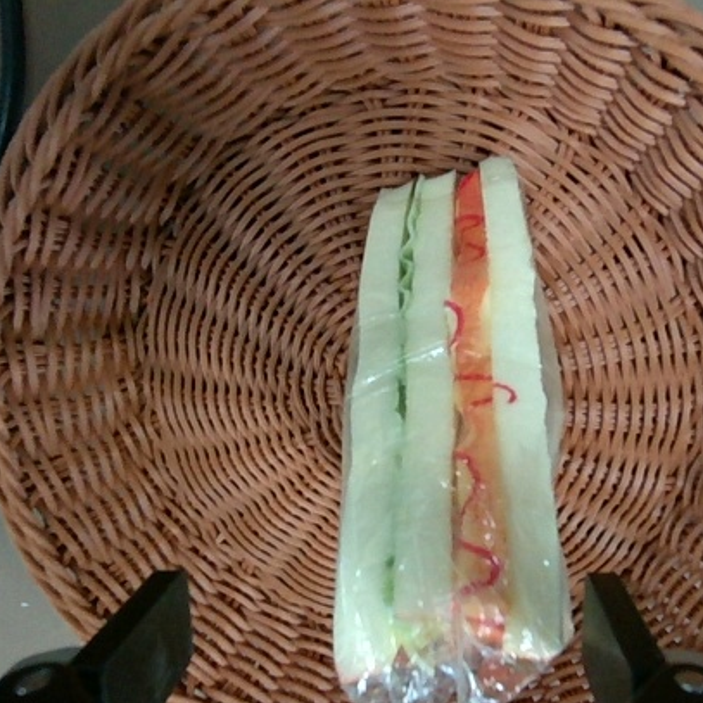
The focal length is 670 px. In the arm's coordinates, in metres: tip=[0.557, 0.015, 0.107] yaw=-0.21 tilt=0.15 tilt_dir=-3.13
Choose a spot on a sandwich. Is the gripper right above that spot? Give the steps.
Sandwich: pixel (446, 496)
Going straight down, the gripper lands at: (391, 581)
Offset right in the picture ≈ 0.015 m
Offset up in the picture ≈ 0.025 m
Picture right, in the arm's axes = (cos(yaw), sin(yaw)) = (cos(-0.21), sin(-0.21)) = (0.978, -0.208)
Picture up, in the arm's axes = (-sin(yaw), cos(yaw)) = (0.208, 0.978)
Move = offset right * picture right + offset up * picture up = 0.015 * (0.978, -0.208) + 0.025 * (0.208, 0.978) = (0.020, 0.021) m
Goal = tip + move = (0.557, 0.015) + (0.020, 0.021) = (0.577, 0.036) m
Distance to move = sqrt(0.020^2 + 0.021^2) = 0.029 m
Lined up (within 0.02 m)? 0.029 >= 0.02, so no
